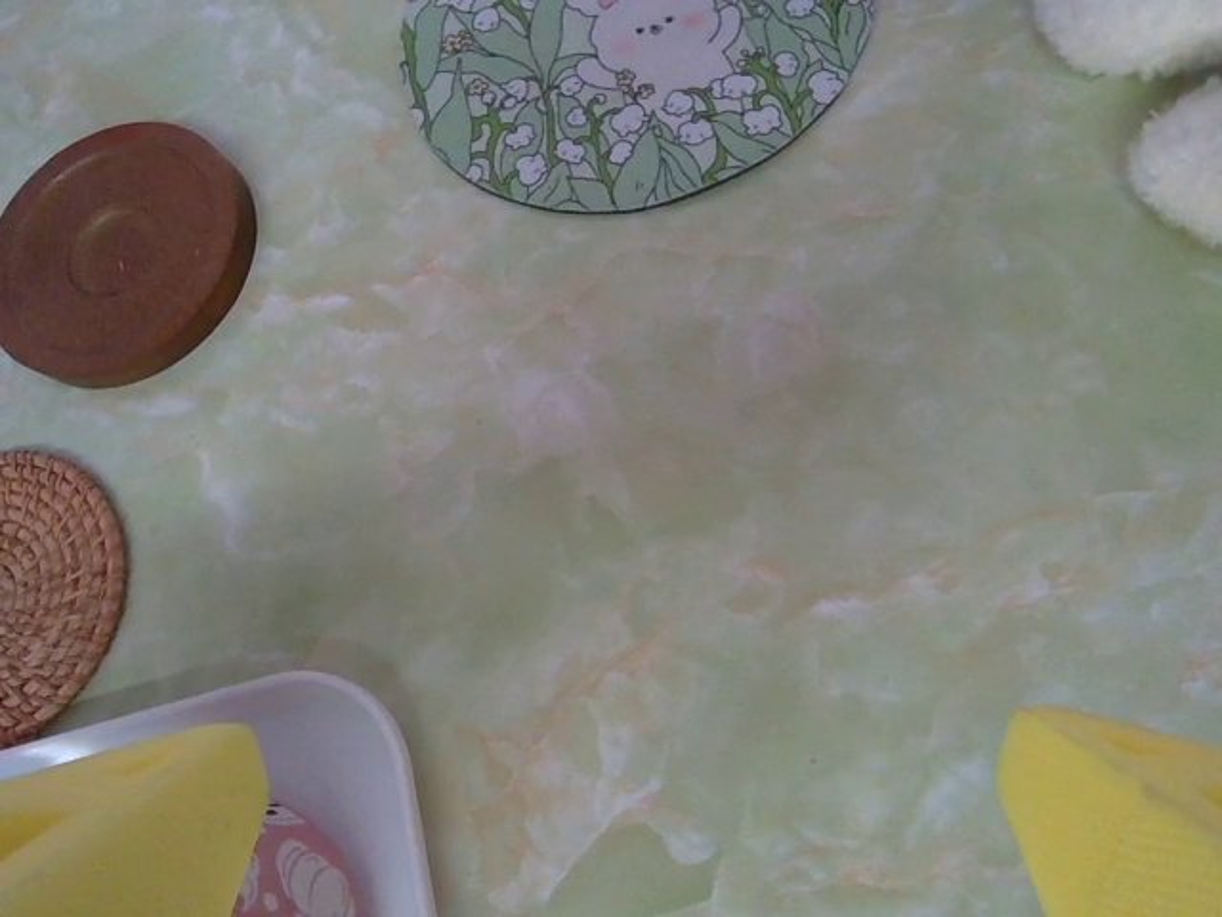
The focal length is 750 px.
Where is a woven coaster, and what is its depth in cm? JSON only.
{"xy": [62, 533], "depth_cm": 25.6}
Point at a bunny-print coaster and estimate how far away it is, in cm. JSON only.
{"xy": [583, 106], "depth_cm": 27.1}
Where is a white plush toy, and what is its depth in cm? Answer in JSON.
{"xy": [1148, 39], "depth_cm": 21.5}
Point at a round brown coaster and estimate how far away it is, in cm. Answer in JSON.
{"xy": [128, 234], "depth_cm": 28.5}
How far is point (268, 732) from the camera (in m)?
0.223
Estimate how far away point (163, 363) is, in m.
0.271
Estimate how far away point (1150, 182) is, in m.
0.218
